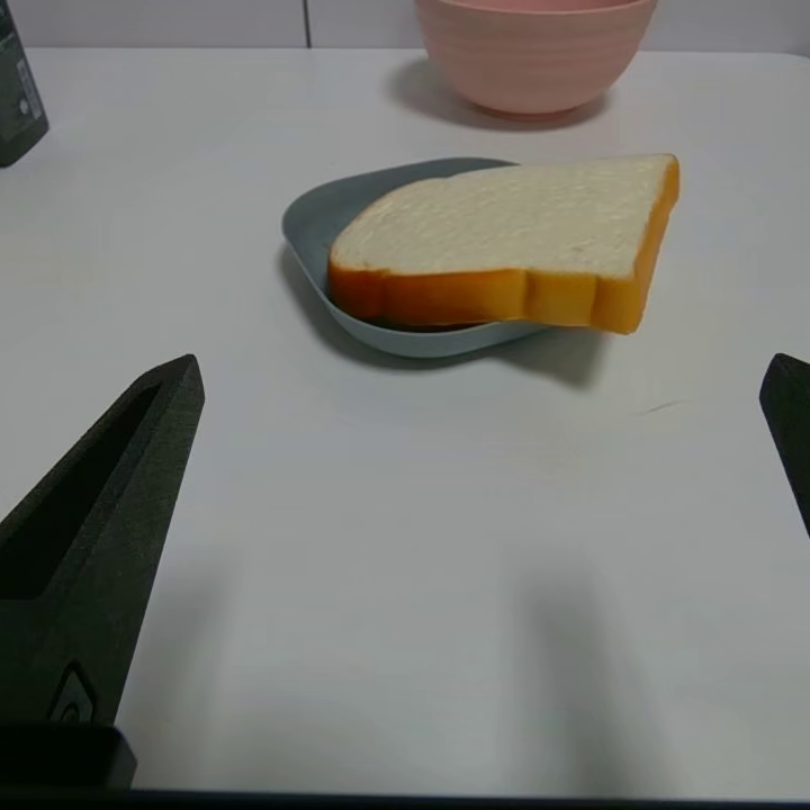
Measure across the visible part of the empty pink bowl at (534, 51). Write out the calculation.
Real size ≈ 12.1 cm
Edge pixels: (430, 58), (632, 58)
Size in the image = 632 - 430 = 202 px
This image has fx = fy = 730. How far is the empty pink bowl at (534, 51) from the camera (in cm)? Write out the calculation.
Depth = focal length × real size / size in the image = 730 × 12.1 / 202 = 43.7 cm
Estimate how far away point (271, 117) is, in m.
0.47
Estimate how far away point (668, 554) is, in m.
0.22
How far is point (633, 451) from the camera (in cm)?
25.3
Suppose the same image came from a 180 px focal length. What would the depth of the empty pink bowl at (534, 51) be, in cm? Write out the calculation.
Depth = focal length × real size / size in the image = 180 × 12.1 / 202 = 10.8 cm
